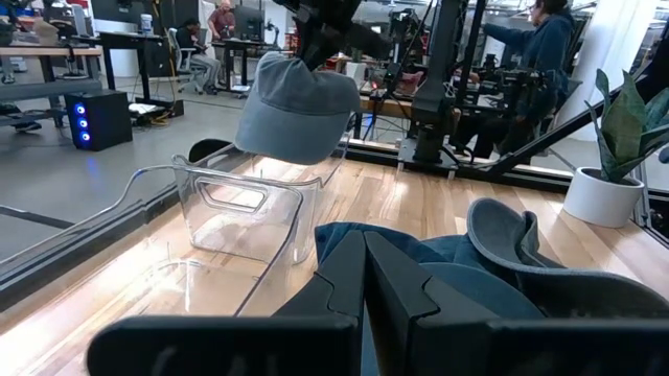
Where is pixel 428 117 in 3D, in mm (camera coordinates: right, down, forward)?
(187, -151, 695)

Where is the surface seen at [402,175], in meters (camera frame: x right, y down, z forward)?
(0.138, -0.031, 0.708)

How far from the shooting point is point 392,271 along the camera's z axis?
77 millimetres

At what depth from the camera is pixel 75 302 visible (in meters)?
0.301

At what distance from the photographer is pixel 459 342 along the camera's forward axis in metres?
0.045

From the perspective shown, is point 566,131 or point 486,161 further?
point 486,161

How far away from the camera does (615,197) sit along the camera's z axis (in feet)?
1.817

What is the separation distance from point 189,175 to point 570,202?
0.635 m

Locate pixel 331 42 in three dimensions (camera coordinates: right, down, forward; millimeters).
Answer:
(-7, -199, 451)

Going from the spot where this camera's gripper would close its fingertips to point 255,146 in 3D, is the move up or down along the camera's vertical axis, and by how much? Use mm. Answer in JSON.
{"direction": "up", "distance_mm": 80}

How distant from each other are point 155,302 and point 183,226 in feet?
0.464

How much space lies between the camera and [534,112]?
173.3 centimetres

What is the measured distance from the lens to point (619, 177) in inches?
22.45

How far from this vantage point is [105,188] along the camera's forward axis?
2.429 m

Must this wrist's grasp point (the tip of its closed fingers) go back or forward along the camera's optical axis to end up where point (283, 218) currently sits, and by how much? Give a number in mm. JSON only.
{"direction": "forward", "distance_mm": 243}

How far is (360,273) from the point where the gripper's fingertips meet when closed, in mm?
35

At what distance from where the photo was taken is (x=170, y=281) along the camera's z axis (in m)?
0.338

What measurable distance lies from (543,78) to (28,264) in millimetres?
2055

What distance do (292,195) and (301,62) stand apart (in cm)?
22.4

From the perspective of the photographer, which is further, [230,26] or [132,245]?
[230,26]

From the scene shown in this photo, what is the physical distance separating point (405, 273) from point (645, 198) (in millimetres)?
738

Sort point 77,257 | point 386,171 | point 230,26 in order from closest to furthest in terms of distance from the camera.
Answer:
point 77,257, point 386,171, point 230,26

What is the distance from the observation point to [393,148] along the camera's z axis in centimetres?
82.9

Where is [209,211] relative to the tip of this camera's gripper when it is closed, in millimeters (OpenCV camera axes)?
(-149, 4, 260)

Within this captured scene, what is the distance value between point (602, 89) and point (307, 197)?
564mm

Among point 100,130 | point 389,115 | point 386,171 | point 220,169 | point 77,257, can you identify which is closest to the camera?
point 77,257

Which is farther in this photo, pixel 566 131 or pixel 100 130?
pixel 100 130
